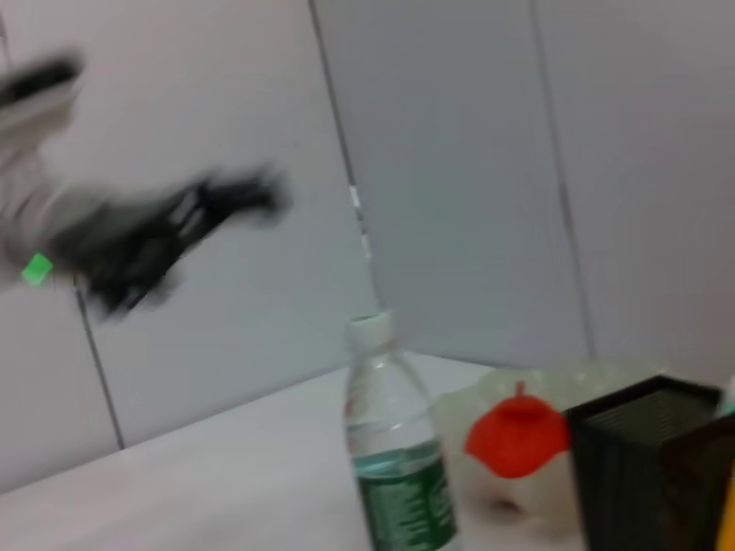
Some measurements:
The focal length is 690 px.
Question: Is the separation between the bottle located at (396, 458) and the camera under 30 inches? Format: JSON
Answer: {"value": true}

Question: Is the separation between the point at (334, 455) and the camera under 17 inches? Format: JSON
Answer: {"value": false}

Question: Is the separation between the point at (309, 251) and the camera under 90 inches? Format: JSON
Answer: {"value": true}

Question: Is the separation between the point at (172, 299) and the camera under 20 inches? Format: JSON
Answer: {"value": false}

